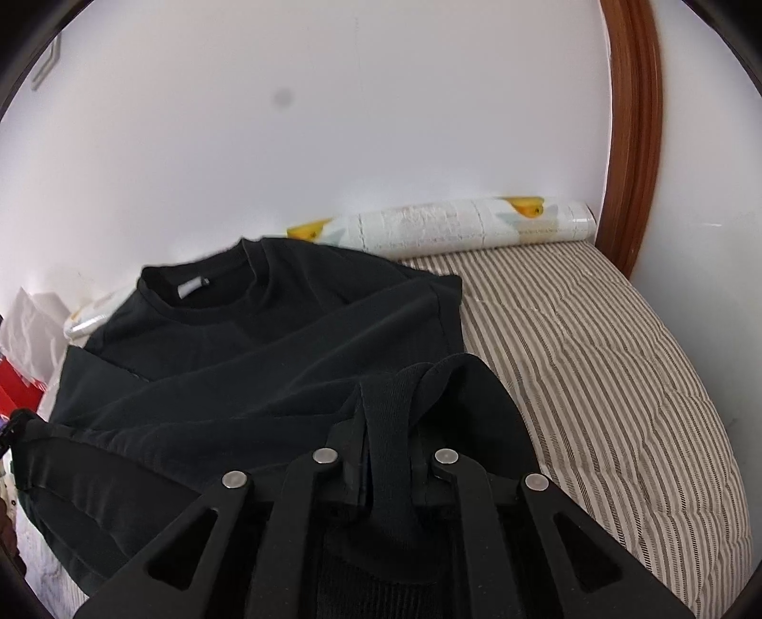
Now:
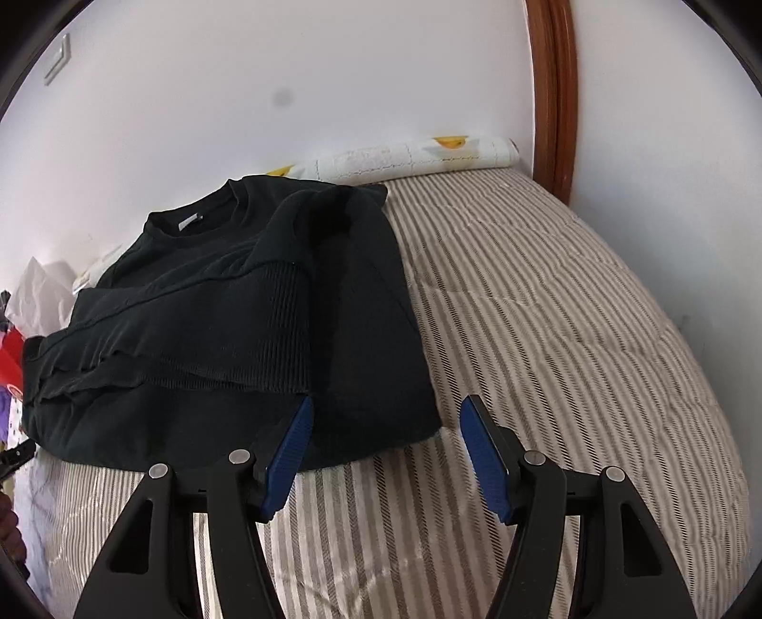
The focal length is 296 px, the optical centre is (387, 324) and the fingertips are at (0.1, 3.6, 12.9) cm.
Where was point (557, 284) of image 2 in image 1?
[656, 440]
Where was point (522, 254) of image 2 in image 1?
[625, 398]
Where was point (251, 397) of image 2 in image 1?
out of view
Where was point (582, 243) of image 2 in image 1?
[674, 370]
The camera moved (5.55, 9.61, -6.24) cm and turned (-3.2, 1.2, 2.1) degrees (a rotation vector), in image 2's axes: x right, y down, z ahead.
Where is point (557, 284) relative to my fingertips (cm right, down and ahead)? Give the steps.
In image 1: (656, 440)
Lens distortion: too large to triangulate
Depth ≈ 19.5 cm
Right of the camera ≈ 12.9 cm
Down from the camera ≈ -3.1 cm
From the fingertips = (right, down, depth) - fingertips = (12.9, -3.1, 19.5) - (0.1, 3.6, 12.9) = (12.8, -6.7, 6.6) cm
Would the fingertips close on that exact spot? no
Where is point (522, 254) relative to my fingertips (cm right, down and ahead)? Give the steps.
In image 1: (625, 398)
Lens distortion: too large to triangulate
Depth ≈ 22.2 cm
Right of the camera ≈ 11.2 cm
Down from the camera ≈ -5.8 cm
From the fingertips = (right, down, depth) - fingertips = (11.2, -5.8, 22.2) - (0.1, 3.6, 12.9) = (11.1, -9.4, 9.3) cm
Would the fingertips close on that exact spot? no
